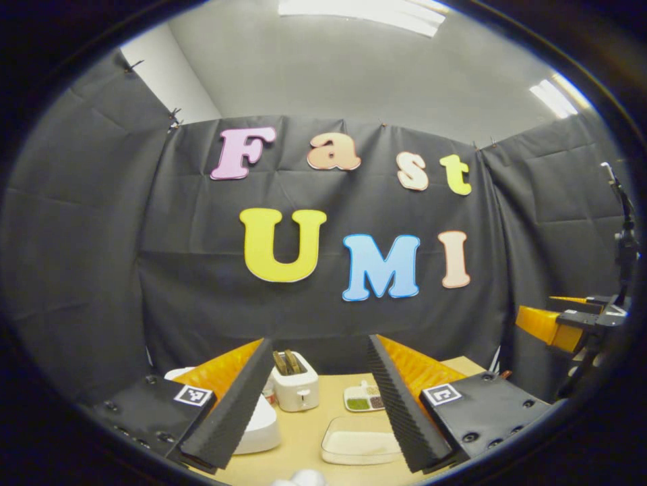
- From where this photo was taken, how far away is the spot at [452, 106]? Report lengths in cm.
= 143.9
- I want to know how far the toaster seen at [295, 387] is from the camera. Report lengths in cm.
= 42.8
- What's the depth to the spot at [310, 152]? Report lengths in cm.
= 71.6
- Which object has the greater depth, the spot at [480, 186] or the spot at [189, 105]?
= spot at [189, 105]
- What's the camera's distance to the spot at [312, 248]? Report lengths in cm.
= 68.5
